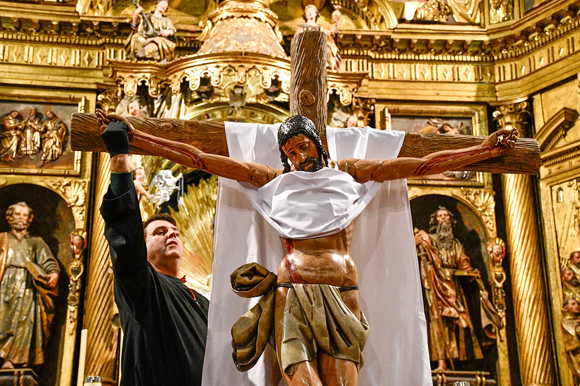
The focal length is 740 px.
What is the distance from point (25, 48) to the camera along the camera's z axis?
8.45 meters

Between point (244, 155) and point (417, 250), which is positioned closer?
point (244, 155)

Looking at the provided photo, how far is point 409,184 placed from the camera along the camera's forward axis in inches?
324

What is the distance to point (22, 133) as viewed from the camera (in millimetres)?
8172

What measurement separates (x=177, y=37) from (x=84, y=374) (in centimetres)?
395

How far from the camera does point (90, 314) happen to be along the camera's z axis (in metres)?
7.44

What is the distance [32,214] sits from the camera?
782 cm

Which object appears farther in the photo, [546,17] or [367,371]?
[546,17]

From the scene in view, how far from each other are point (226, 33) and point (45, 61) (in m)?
2.25

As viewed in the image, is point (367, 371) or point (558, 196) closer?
point (367, 371)

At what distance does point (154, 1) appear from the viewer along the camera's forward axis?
9.01 metres

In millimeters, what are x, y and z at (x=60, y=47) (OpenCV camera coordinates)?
(-2667, -1697, 8531)

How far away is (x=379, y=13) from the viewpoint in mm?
9094

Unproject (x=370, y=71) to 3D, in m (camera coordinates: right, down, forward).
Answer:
(0.97, -1.45, 8.77)

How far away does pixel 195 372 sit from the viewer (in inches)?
137

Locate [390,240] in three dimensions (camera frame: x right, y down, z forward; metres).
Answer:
(0.49, 0.23, 3.62)

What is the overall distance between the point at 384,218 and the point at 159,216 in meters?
1.19

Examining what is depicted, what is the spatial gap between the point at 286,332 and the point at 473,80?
6.47 meters

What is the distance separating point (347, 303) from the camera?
314 centimetres

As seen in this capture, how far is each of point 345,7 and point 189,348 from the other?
670 centimetres

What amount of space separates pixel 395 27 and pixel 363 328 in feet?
21.1
